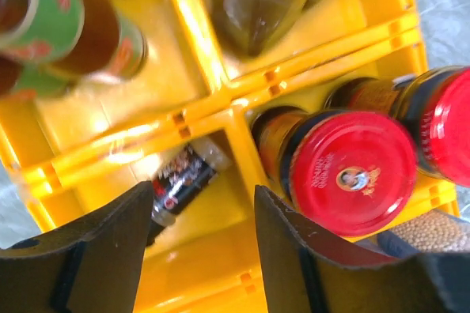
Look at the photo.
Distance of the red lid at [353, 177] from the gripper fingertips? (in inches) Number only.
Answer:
2.9
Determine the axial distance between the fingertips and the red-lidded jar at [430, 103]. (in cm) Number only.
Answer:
4.0
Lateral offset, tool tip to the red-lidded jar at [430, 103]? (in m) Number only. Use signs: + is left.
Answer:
-0.116
